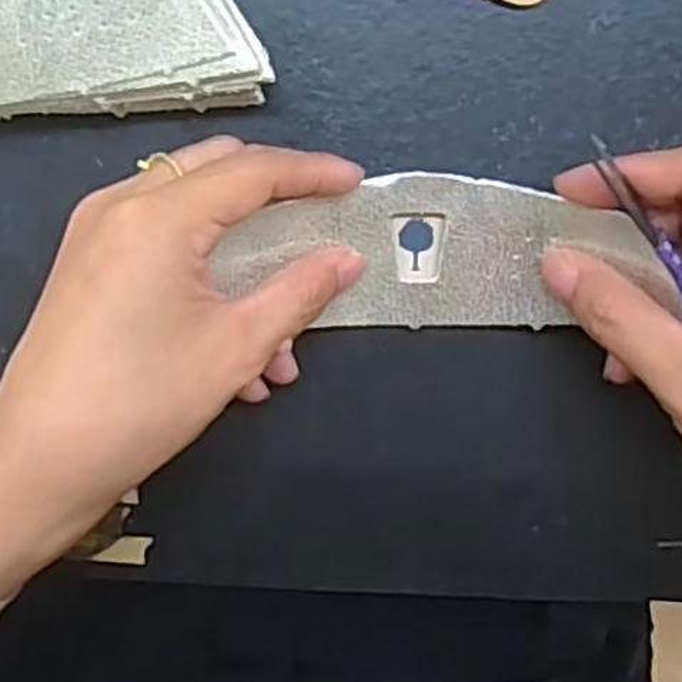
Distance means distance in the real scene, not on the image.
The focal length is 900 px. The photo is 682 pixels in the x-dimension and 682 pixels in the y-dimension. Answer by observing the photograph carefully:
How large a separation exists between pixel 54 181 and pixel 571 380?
18.8 cm

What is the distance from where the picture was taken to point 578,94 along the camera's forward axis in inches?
11.63

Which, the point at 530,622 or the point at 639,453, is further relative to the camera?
the point at 530,622

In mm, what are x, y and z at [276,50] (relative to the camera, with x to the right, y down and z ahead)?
(-21, -95, 286)

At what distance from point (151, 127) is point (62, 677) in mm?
230

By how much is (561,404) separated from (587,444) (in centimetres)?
1.7

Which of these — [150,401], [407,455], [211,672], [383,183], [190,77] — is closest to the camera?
[150,401]

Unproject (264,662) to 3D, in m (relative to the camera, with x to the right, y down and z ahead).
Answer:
(-0.030, 0.121, 0.360)

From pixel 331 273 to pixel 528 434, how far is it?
0.095 m

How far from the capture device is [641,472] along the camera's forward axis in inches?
12.99

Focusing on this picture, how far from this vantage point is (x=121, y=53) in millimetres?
261

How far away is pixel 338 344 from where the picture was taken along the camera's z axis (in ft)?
1.022

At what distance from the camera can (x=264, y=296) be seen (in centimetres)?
26.3

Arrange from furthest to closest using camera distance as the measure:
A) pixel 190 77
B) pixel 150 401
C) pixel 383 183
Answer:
pixel 383 183 > pixel 190 77 > pixel 150 401

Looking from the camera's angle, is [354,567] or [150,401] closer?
[150,401]

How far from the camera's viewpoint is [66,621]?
0.387 meters

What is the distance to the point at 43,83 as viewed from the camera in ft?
0.862

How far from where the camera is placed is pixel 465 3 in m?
0.286

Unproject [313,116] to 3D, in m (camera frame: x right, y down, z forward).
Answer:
(-0.009, -0.075, 0.294)

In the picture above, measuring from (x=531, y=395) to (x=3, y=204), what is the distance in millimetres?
191

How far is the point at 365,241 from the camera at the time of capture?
11.69 inches

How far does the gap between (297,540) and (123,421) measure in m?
0.115
